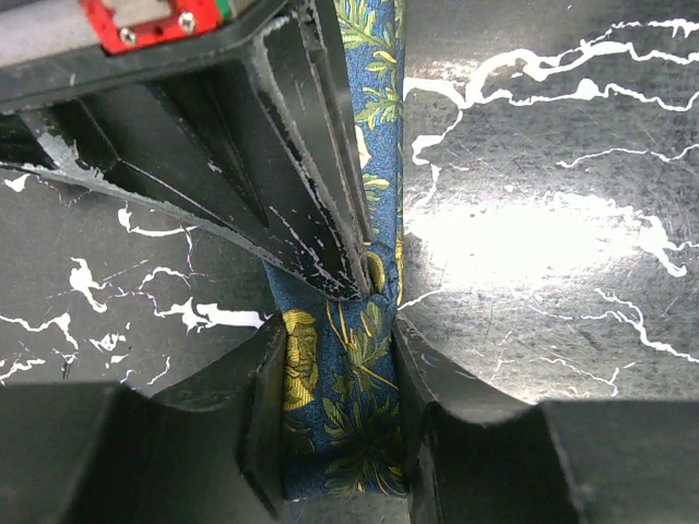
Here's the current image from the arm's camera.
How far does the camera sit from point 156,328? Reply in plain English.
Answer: The camera depth at point 156,328 is 6.4 inches.
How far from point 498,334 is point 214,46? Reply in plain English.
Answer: Going straight from point 214,46 to point 498,334 covers 5.0 inches.
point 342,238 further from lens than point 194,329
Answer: No.
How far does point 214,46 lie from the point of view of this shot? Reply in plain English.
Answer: From the viewpoint of this photo, point 214,46 is 2.4 inches away.
